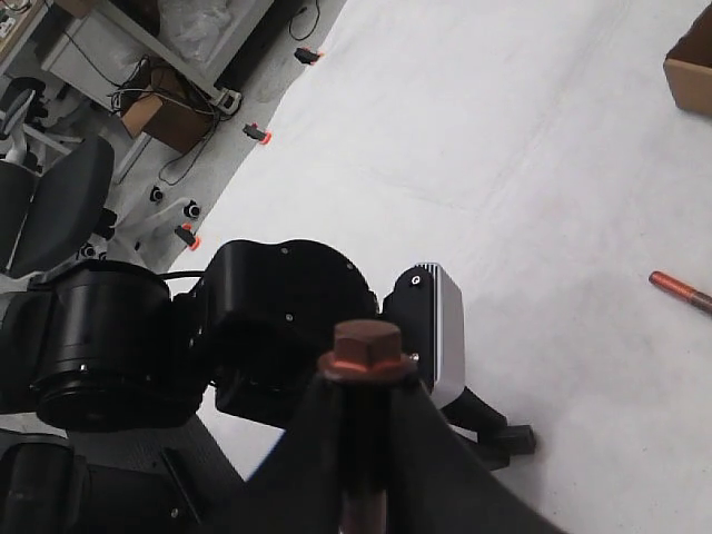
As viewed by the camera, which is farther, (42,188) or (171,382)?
(42,188)

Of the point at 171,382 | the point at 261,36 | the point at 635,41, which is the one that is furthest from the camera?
the point at 261,36

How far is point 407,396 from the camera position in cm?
10.1

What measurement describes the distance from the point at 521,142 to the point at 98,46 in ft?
7.31

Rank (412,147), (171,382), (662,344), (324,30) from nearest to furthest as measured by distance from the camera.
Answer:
1. (171,382)
2. (662,344)
3. (412,147)
4. (324,30)

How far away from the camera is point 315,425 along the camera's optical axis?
0.09 m

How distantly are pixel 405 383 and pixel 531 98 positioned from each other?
1.419 feet

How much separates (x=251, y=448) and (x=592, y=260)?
0.34 m

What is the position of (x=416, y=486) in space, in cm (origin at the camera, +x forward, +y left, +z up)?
(7.5, -0.7, -3.3)

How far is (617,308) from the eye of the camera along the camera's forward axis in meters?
0.37

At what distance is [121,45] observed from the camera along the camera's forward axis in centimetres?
222.1

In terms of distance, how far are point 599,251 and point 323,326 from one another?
0.806ft

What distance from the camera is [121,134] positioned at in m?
2.72

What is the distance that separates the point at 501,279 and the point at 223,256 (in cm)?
25.9

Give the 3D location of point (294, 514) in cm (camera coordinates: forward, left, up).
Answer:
(6.9, 0.9, -3.4)

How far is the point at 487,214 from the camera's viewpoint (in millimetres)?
461

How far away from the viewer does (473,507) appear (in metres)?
0.07

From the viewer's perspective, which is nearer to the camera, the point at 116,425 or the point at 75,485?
the point at 116,425

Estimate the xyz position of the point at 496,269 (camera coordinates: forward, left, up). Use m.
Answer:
(0.433, -0.105, -0.021)

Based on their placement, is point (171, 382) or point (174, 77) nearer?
point (171, 382)

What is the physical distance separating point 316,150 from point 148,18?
6.300 feet

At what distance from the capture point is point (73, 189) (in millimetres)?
1722

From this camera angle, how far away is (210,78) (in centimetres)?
224.6
